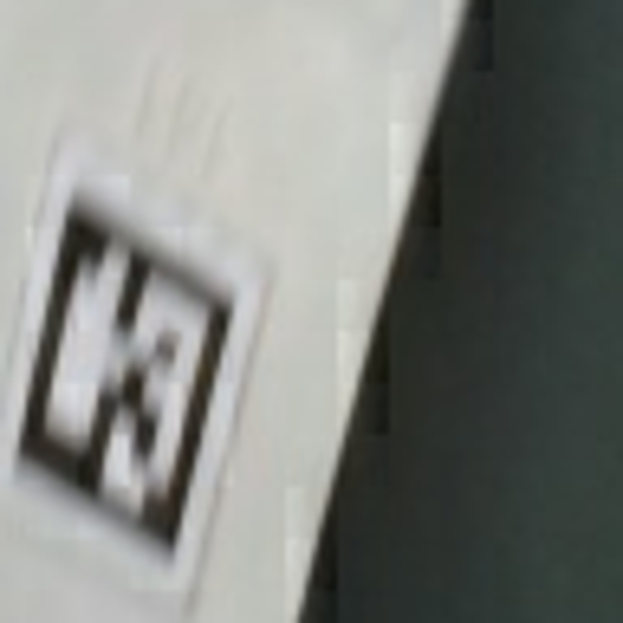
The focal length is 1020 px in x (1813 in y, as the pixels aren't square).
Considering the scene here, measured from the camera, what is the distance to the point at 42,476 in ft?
0.381

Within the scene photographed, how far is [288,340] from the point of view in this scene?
0.380 ft

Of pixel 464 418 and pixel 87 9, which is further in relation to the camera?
pixel 464 418

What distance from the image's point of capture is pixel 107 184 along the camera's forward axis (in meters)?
0.109

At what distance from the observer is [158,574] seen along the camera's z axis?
4.74 inches

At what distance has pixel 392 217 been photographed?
114 mm

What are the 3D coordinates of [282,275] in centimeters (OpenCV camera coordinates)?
(-0.3, -0.2, 11.4)

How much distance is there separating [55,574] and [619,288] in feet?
0.236

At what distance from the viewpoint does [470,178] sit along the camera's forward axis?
0.418ft

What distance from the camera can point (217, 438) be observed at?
0.385 feet

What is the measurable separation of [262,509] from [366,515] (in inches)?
0.80

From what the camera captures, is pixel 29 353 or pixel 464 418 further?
pixel 464 418

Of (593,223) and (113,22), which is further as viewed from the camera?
(593,223)

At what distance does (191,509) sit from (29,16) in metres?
0.037

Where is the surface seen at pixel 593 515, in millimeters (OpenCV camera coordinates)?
(36, 15, 140)

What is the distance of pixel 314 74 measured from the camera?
110 millimetres

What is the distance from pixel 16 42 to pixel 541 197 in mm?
64

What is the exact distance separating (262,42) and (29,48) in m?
0.025

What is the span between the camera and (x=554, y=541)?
140 millimetres

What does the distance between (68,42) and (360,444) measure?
1.95 inches

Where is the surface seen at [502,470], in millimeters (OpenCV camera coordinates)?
(24, 11, 137)
